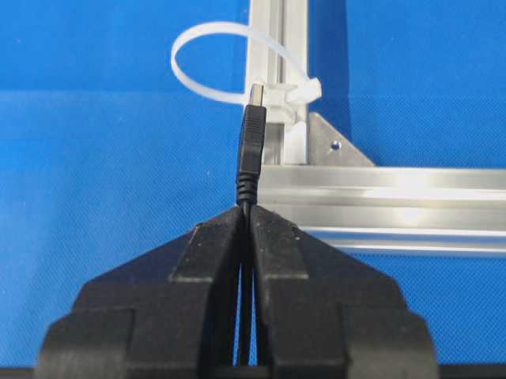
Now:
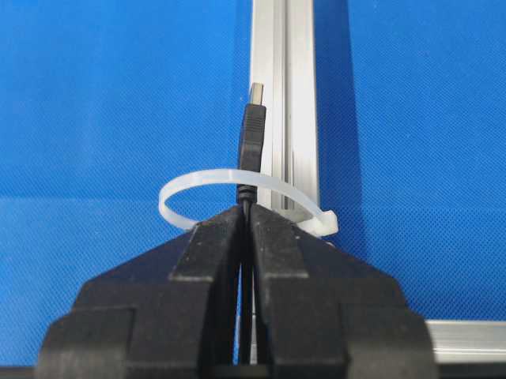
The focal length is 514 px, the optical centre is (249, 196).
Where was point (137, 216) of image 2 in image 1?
[152, 104]
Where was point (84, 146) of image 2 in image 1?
[105, 48]
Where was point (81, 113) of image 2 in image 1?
[102, 22]
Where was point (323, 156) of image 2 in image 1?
[316, 55]
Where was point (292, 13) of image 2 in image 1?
out of view
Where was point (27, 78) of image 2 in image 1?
out of view
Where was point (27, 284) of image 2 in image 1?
[56, 157]
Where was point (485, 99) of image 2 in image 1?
[465, 8]
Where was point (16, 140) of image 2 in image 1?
[47, 44]
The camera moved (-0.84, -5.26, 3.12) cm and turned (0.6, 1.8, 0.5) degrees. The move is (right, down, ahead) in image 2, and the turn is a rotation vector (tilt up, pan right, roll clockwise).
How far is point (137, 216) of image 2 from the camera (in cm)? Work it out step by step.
Match in image 1: (152, 104)
Lens distortion: small
Without the rotation = (152, 104) rotated by (-0.6, -1.8, -0.5) degrees = (135, 110)
Shift in y = 110 - 216 = -106 px
Pixels from centre = 110 - 196 = -86 px
Depth = (focal length · move down - pixels from centre · move ahead) / shift = (514 · (-5.26) - (-86) · 3.12) / (-106) = (-2703.64 - (-268.32)) / (-106) = -2435.32 / (-106) = 23.0 cm
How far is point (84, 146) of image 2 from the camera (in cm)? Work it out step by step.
Match in image 1: (105, 48)
Lens distortion: small
Without the rotation = (105, 48) rotated by (-0.6, -1.8, -0.5) degrees = (87, 54)
Shift in y = 54 - 146 = -92 px
Pixels from centre = 54 - 196 = -142 px
Depth = (focal length · move down - pixels from centre · move ahead) / shift = (514 · (-5.26) - (-142) · 3.12) / (-92) = (-2703.64 - (-443.04)) / (-92) = -2260.6 / (-92) = 24.6 cm
